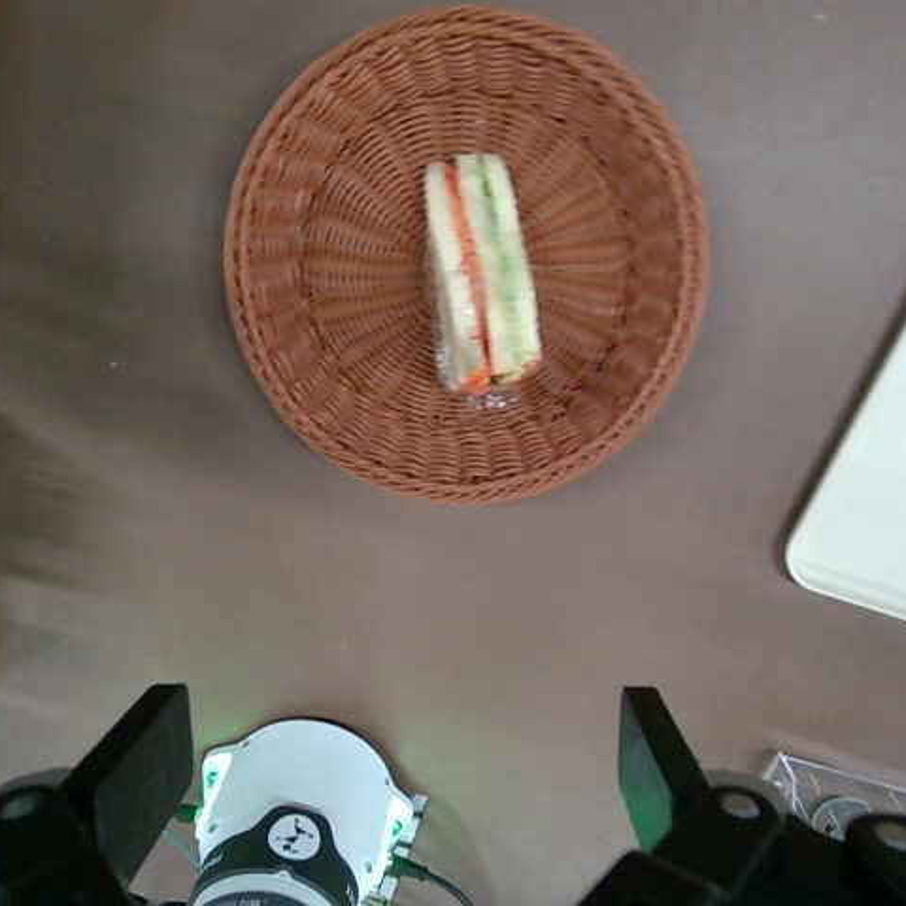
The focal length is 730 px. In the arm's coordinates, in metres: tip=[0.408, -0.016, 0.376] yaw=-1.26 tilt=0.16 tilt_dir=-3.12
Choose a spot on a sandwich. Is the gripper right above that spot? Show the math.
Sandwich: at (484, 274)
Spot straight below the gripper: (468, 371)
Offset right in the image: about 0.012 m
Offset up in the image: about 0.072 m
Image right, in the arm's axes = (cos(yaw), sin(yaw)) = (cos(-1.26), sin(-1.26)) = (0.306, -0.952)
Image up, in the arm's axes = (-sin(yaw), cos(yaw)) = (0.952, 0.306)
Move = offset right * image right + offset up * image up = 0.012 * (0.306, -0.952) + 0.072 * (0.952, 0.306) = (0.072, 0.011) m
Goal = tip + move = (0.408, -0.016) + (0.072, 0.011) = (0.480, -0.005) m
Length of the move = sqrt(0.072^2 + 0.011^2) = 0.073 m
Lined up (within 0.02 m)? 0.073 >= 0.02, so no
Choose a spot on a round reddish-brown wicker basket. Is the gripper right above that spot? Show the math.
Round reddish-brown wicker basket: at (310, 359)
Spot straight below the gripper: (468, 371)
Offset right in the image: about -0.107 m
Offset up in the image: about 0.012 m
Image right, in the arm's axes = (cos(yaw), sin(yaw)) = (cos(-1.26), sin(-1.26)) = (0.306, -0.952)
Image up, in the arm's axes = (-sin(yaw), cos(yaw)) = (0.952, 0.306)
Move = offset right * image right + offset up * image up = -0.107 * (0.306, -0.952) + 0.012 * (0.952, 0.306) = (-0.021, 0.106) m
Goal = tip + move = (0.408, -0.016) + (-0.021, 0.106) = (0.387, 0.090) m
Length of the move = sqrt((-0.021)^2 + 0.106^2) = 0.108 m
Lined up (within 0.02 m)? 0.108 >= 0.02, so no
